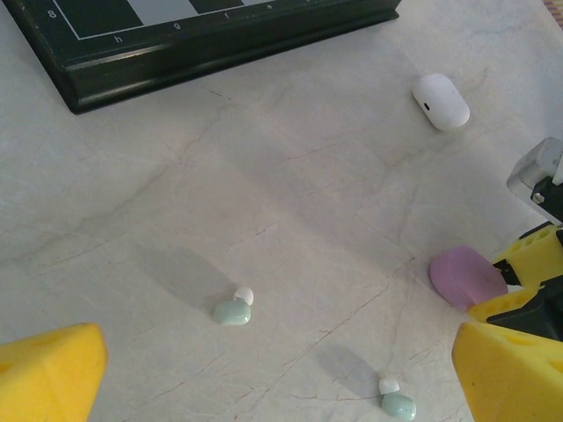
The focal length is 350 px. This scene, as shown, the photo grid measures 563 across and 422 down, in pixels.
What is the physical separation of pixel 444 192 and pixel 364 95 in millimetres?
116

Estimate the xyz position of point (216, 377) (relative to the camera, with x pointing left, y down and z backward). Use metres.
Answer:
(0.034, 0.094, -0.194)

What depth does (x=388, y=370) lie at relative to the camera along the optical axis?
0.231 m

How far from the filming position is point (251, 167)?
0.253 metres

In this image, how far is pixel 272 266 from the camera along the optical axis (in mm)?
230

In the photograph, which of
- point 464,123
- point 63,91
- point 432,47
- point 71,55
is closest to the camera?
point 71,55

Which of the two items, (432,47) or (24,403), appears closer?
(24,403)

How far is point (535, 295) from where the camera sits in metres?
0.200

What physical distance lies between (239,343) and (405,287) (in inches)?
5.24

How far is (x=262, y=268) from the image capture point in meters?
0.227

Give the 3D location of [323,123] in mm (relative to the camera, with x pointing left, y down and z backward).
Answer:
(-40, -75, -292)

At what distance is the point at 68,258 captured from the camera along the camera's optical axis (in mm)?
191

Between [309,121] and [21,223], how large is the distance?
0.212m

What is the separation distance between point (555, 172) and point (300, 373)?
181 millimetres

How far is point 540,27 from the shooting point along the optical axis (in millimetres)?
513

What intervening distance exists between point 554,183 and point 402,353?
141 millimetres

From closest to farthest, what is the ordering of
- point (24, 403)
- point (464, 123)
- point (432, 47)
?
1. point (24, 403)
2. point (464, 123)
3. point (432, 47)

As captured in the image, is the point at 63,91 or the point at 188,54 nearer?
the point at 63,91

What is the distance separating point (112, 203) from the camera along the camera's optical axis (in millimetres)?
210

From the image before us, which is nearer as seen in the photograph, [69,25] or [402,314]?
[69,25]

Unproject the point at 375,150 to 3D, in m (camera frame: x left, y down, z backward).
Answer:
(-0.086, -0.054, -0.301)

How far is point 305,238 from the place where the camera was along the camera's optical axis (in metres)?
0.247

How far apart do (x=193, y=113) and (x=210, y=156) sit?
0.121ft
